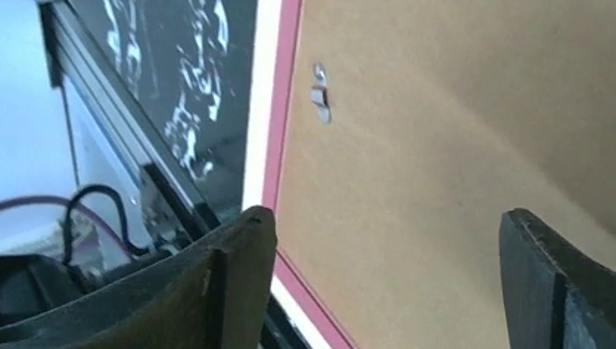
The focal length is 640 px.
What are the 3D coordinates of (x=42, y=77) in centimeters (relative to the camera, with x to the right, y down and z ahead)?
(-25.6, -9.6, 67.1)

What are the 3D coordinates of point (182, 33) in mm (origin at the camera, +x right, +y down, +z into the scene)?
(-69, -80, 372)

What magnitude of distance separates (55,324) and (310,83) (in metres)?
0.172

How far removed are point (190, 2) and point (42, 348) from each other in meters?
0.298

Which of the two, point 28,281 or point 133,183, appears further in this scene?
point 133,183

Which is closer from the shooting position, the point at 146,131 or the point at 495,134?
the point at 495,134

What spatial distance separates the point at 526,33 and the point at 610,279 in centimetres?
8.1

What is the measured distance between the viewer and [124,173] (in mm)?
569

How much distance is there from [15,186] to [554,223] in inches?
26.95

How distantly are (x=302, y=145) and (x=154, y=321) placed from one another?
0.185 m

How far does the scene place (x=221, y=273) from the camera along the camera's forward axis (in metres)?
0.111

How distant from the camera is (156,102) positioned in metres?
0.448

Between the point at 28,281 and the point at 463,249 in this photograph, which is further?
the point at 28,281

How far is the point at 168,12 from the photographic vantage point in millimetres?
380

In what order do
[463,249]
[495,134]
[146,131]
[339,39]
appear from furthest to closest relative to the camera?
[146,131]
[339,39]
[463,249]
[495,134]

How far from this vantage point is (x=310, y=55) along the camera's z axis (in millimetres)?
240

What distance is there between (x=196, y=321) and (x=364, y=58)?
0.431 feet

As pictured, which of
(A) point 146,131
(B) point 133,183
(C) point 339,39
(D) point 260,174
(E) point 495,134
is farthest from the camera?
(B) point 133,183

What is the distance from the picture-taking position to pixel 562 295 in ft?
0.285

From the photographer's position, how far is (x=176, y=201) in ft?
1.559

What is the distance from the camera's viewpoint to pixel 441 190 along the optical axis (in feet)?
0.656

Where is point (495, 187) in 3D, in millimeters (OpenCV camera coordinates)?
(54, 4, 179)

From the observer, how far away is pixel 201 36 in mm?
348
